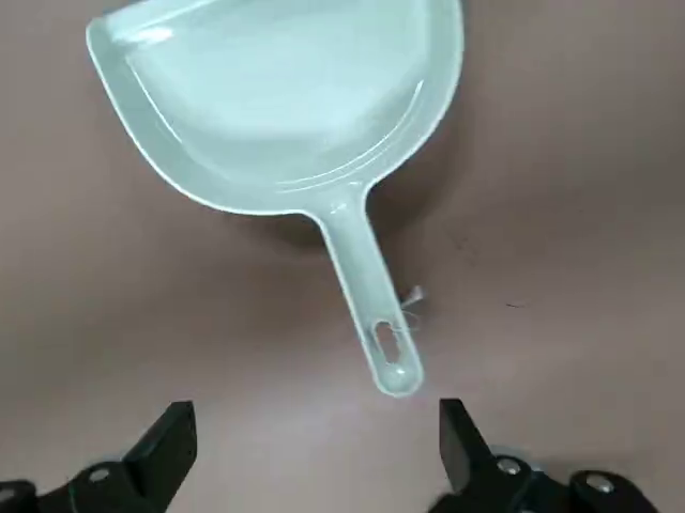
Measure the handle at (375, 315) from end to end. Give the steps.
Actual size ~ 12.5 cm
Opposite edges: (337, 197), (401, 395)
Size in pixels = sqrt((401 - 337)**2 + (395 - 197)**2) = 208 px
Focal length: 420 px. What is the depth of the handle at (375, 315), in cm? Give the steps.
Depth = focal length * actual size / size in pixels = 420 * 12.5 / 208 = 25.2 cm
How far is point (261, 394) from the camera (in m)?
0.355
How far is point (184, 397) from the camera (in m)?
0.354
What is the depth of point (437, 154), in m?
0.308
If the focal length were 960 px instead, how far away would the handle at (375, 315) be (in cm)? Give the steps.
Depth = focal length * actual size / size in pixels = 960 * 12.5 / 208 = 57.7 cm
